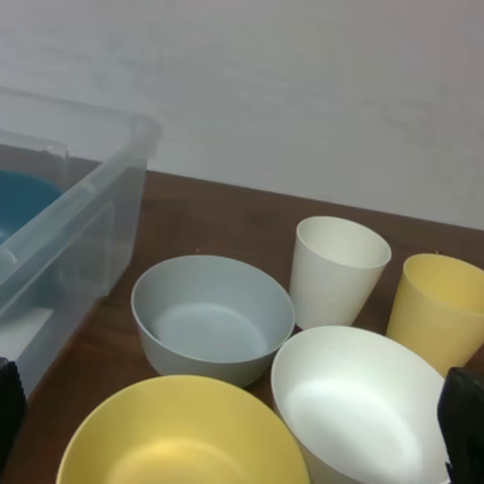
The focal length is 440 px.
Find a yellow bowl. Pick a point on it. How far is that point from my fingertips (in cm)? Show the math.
Where the fingertips would meet: at (223, 400), depth ≈ 9.5 cm
Yellow bowl: at (182, 430), depth ≈ 26.2 cm
Forward = object depth - fingertip depth = 26.2 - 9.5 = 16.7 cm
Right of the fingertips ≈ -2.5 cm
Down from the fingertips ≈ 8.0 cm
Distance = √(forward² + right² + down²) = √(16.7² + (-2.5)² + 8.0²) = 18.7 cm
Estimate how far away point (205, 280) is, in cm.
37.4
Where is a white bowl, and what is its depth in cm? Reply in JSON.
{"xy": [358, 387], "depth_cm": 31.9}
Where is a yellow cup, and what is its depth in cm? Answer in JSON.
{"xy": [472, 297], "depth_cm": 34.5}
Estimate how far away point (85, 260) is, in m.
0.30
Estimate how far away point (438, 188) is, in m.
0.59
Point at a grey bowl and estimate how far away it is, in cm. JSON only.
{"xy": [211, 307], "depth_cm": 38.0}
